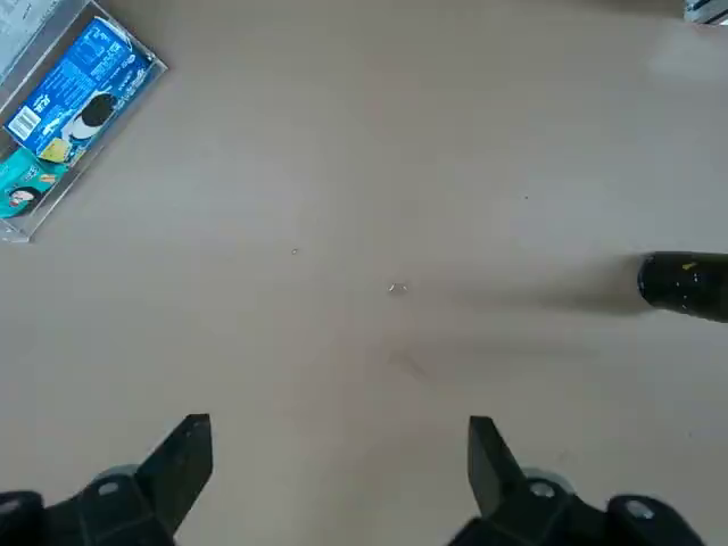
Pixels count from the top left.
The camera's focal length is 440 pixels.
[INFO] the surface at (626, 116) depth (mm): 627
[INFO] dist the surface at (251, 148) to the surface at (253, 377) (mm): 322
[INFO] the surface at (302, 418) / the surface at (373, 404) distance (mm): 107
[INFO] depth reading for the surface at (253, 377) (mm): 635
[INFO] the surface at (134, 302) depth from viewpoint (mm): 617
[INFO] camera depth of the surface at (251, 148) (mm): 605
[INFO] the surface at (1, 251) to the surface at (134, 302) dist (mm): 190
